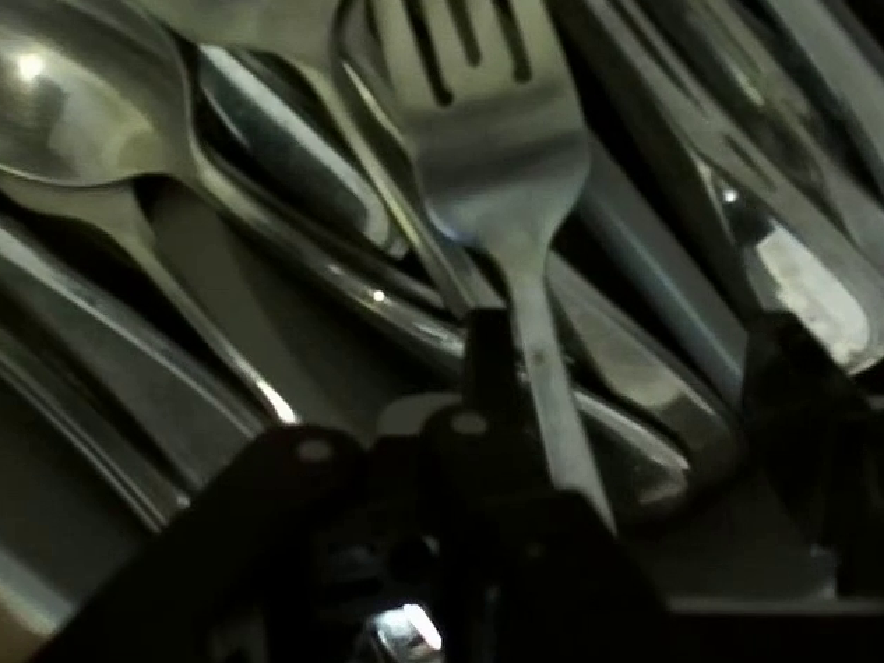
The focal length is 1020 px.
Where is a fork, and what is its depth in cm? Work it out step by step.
Pixel: (503, 186)
Endpoints: (432, 216), (589, 157)
Apparent size = √((589 − 432)² + (216 − 157)²) = 168 px
Physical size ≈ 2.5 cm
Distance from the camera = focal length × physical size / apparent size = 1020 × 2.5 / 168 = 15.2 cm
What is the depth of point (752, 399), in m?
0.166
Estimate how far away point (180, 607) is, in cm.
9.3
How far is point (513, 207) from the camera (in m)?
0.156
